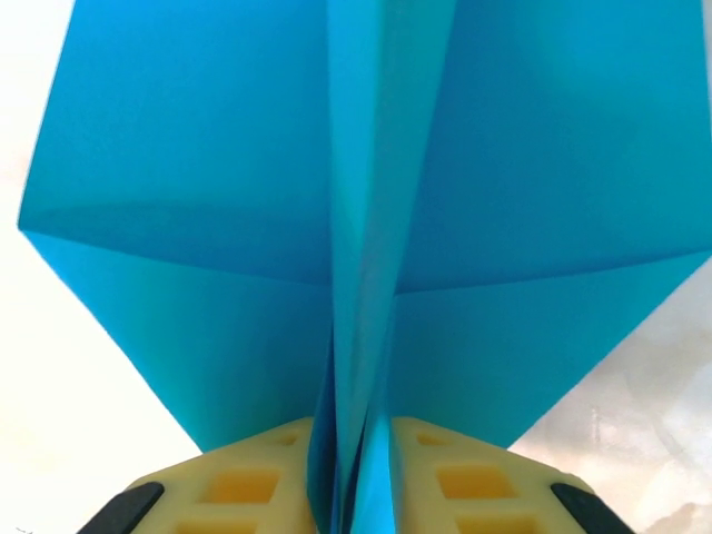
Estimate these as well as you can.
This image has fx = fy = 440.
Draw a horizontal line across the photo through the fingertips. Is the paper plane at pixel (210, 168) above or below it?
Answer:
above
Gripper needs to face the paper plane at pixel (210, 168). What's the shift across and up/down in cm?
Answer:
2.9 to the left; 5.4 up
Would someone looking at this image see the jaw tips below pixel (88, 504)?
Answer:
no
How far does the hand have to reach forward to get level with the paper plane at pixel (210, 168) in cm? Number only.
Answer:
1.7
